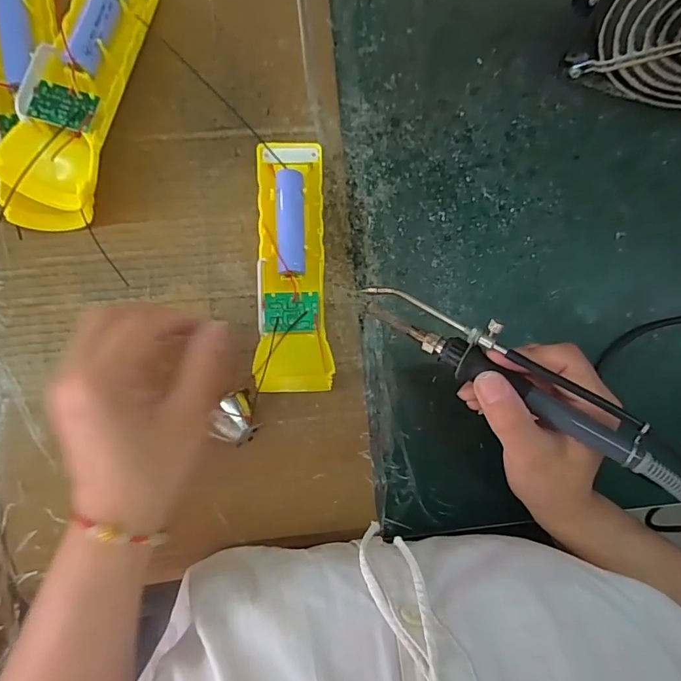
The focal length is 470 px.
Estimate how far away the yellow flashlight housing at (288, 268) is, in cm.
30.6
